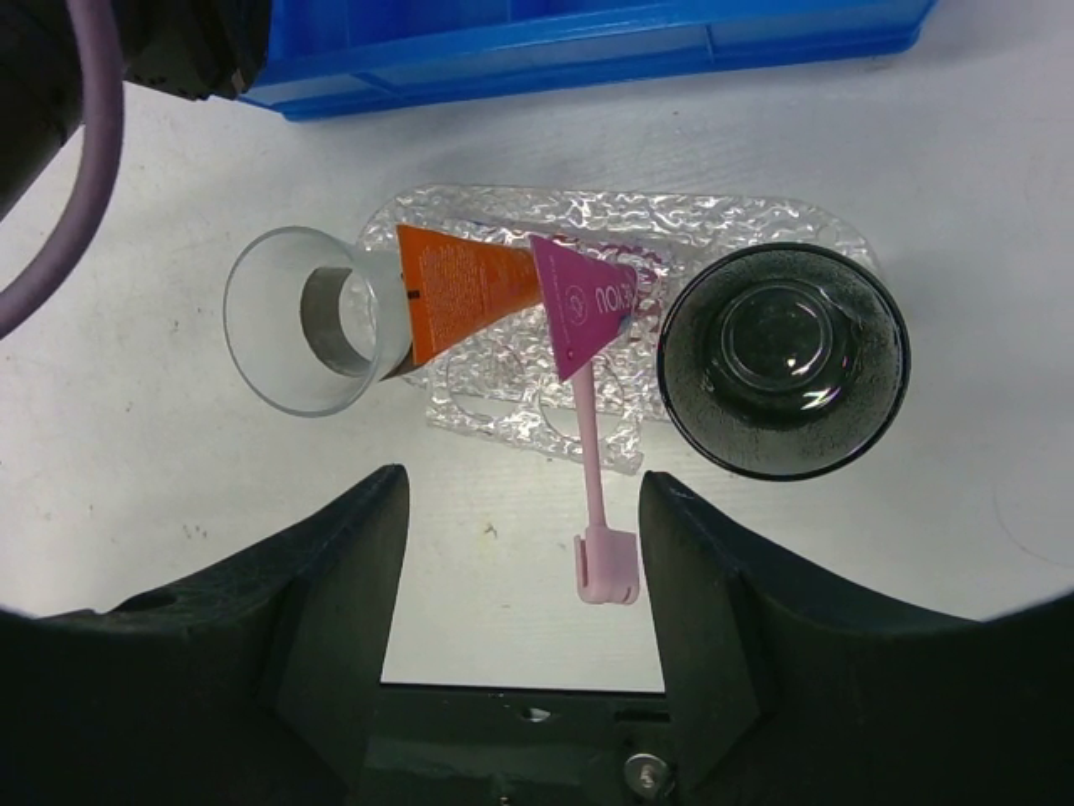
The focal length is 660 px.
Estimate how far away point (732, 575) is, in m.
0.09
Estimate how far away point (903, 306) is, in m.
0.31
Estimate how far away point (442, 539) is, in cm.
41.9
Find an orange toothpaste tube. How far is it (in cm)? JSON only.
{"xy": [464, 284], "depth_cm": 24.5}
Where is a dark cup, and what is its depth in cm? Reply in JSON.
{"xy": [784, 345], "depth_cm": 29.7}
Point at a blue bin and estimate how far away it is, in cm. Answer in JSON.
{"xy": [344, 57], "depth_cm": 28.5}
